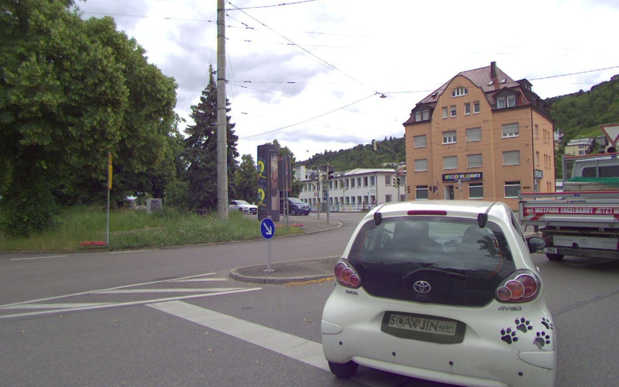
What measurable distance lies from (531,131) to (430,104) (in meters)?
12.5

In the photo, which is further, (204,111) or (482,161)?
(482,161)

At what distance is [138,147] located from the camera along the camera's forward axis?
18803 millimetres

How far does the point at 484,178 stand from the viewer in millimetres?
51651

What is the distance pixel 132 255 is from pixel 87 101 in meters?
7.16

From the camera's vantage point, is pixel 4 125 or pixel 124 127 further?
pixel 124 127

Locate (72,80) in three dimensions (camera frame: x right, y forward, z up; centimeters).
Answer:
(-880, 1462, 402)

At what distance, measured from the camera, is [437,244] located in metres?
3.97

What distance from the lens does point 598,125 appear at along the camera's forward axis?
53.2 ft

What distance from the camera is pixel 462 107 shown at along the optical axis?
53.4 m

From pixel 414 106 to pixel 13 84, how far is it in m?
50.9

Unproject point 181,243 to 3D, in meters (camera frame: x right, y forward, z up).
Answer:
(-4.91, 15.46, -1.84)

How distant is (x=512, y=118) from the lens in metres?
50.0

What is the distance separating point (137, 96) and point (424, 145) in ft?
147

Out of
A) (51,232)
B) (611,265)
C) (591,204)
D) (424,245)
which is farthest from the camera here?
(51,232)

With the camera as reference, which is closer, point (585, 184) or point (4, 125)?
point (585, 184)

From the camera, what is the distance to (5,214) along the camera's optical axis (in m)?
15.6

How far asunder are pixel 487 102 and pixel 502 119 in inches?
105

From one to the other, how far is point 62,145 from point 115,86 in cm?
372

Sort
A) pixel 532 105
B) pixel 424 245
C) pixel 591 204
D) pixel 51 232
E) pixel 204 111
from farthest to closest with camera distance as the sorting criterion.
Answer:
pixel 532 105 → pixel 204 111 → pixel 51 232 → pixel 591 204 → pixel 424 245

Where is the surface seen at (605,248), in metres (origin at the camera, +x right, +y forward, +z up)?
(5.46, 7.97, -0.97)

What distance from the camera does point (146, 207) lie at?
32.0 metres

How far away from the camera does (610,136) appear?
15990 mm
